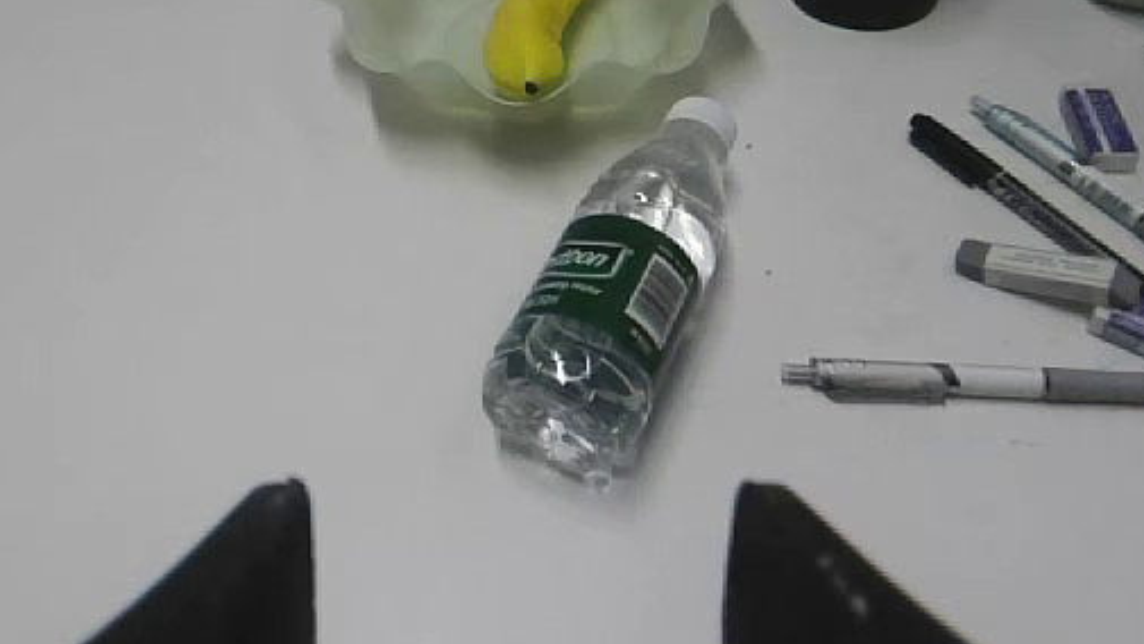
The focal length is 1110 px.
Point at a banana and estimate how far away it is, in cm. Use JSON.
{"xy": [526, 30], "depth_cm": 49.3}
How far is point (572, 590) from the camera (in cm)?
37.2
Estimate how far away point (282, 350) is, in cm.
45.0
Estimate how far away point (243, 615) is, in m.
0.094
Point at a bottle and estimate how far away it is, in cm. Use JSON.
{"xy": [587, 343], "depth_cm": 37.7}
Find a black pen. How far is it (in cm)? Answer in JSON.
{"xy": [966, 162], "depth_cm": 48.8}
